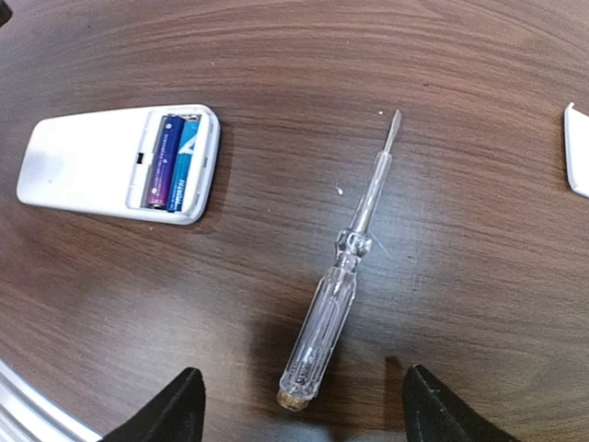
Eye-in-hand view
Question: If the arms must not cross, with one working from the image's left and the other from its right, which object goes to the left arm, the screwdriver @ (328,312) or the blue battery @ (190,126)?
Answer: The blue battery

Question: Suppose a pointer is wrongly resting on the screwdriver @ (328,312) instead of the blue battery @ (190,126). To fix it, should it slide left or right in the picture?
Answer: Left

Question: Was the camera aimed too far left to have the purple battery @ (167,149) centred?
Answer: No

